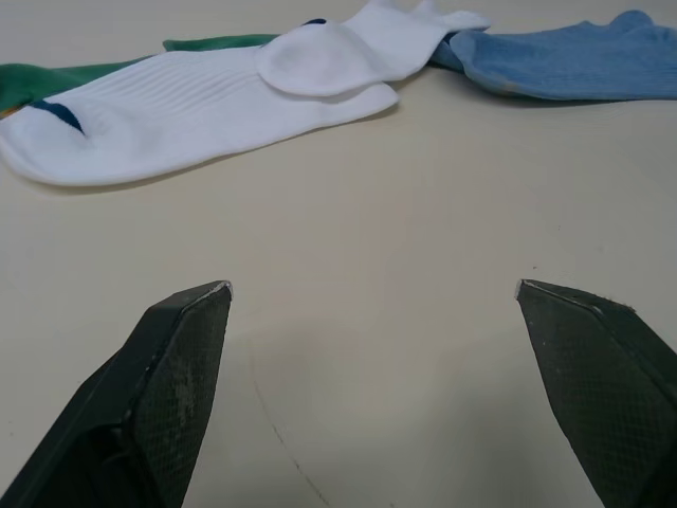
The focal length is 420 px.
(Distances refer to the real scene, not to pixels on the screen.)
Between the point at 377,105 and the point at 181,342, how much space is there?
0.21 meters

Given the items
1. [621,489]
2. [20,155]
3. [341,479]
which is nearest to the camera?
[621,489]

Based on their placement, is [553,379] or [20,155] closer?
[553,379]

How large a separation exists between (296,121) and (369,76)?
5.4 cm

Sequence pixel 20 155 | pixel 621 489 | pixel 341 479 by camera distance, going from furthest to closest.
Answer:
pixel 20 155 → pixel 341 479 → pixel 621 489

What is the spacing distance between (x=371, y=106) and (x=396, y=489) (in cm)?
20.2

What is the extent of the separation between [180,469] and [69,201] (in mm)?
166

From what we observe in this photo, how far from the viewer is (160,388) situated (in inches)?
2.45

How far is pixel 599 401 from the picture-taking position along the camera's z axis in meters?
0.07

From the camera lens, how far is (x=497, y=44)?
11.94 inches

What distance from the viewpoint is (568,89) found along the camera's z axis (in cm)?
28.1

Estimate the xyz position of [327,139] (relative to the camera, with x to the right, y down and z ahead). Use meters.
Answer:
(-0.007, -0.064, 0.235)

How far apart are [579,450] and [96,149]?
0.716 feet

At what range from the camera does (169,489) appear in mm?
64

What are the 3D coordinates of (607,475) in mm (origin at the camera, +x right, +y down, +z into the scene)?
(45, 37, 69)

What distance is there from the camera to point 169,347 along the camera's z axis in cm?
6.6

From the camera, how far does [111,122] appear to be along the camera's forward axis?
8.20 inches

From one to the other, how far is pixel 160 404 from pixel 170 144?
17.5 centimetres

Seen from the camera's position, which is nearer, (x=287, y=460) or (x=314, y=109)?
(x=287, y=460)

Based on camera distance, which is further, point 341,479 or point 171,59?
point 171,59

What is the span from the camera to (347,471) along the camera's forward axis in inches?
4.48

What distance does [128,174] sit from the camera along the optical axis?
0.19 metres

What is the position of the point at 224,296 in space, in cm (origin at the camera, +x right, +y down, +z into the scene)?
(-2.7, 1.0, 9.7)
